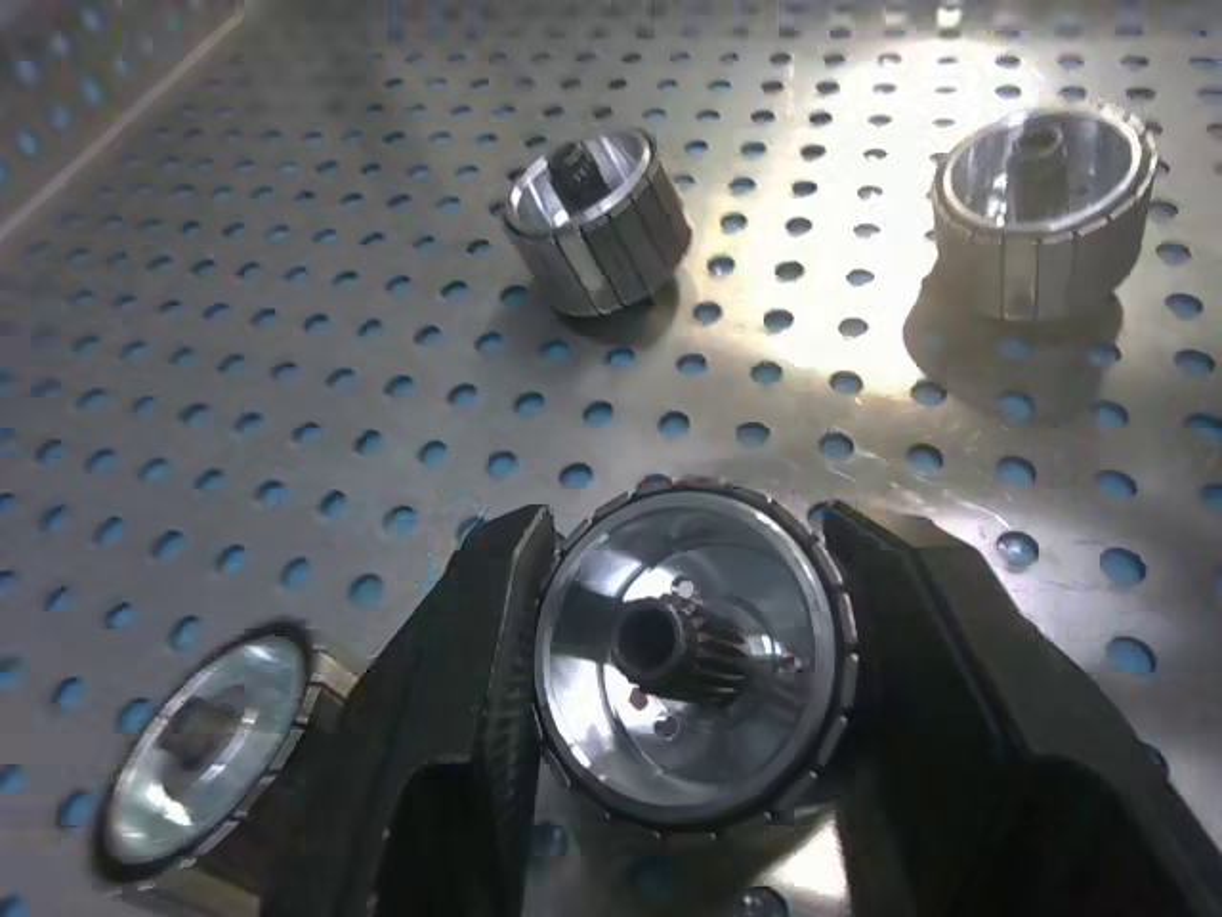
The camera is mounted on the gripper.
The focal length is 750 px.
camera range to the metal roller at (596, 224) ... 0.14 metres
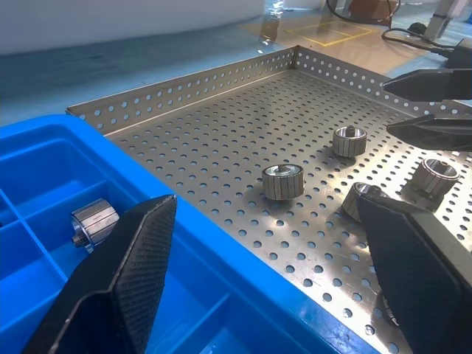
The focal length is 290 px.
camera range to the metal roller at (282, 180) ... 0.24 metres
